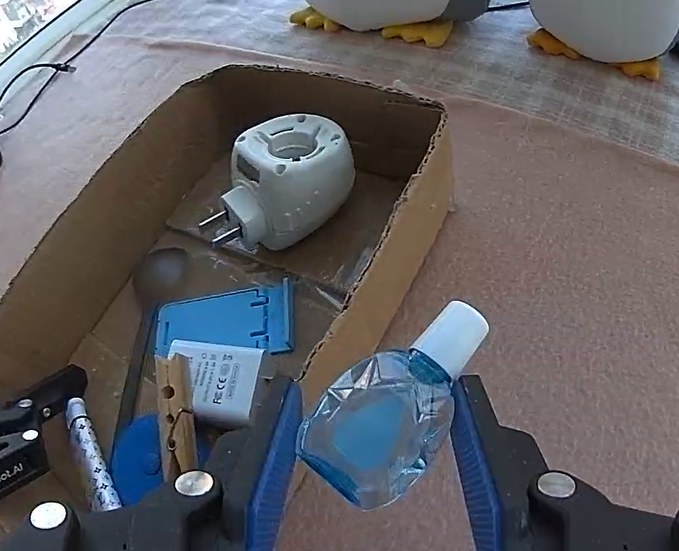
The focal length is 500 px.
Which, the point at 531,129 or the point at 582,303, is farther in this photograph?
the point at 531,129

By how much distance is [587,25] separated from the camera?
286 mm

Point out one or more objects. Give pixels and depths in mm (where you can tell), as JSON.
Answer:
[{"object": "cardboard box", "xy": [411, 218], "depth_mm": 200}, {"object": "small clear blue bottle", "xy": [379, 436]}]

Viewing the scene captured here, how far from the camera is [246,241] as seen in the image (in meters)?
0.242

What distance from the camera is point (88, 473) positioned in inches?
7.76

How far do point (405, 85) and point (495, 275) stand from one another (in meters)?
0.167

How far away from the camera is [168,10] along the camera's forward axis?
51.5 centimetres

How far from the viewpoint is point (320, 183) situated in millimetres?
231

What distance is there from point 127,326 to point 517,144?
0.252 m

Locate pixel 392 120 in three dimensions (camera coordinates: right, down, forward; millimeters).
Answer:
(26, -78, 242)

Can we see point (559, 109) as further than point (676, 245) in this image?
Yes

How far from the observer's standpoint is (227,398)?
202 mm

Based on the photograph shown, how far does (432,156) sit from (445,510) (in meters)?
0.148

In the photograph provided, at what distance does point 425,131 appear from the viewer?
0.771ft

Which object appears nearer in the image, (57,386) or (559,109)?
(57,386)

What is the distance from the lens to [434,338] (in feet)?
0.393

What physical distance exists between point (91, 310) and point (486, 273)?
22.2 cm

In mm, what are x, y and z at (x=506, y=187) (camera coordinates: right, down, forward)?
(93, -49, 266)
